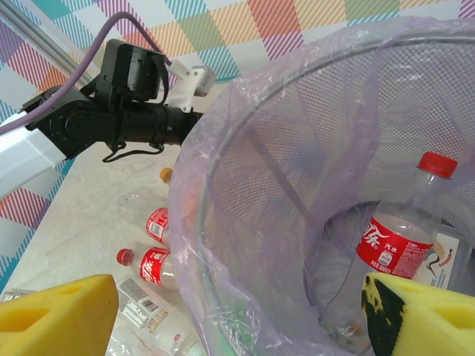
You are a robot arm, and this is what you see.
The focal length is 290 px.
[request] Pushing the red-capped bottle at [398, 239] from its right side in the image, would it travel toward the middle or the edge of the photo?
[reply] The middle
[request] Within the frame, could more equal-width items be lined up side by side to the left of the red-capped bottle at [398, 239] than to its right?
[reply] Yes
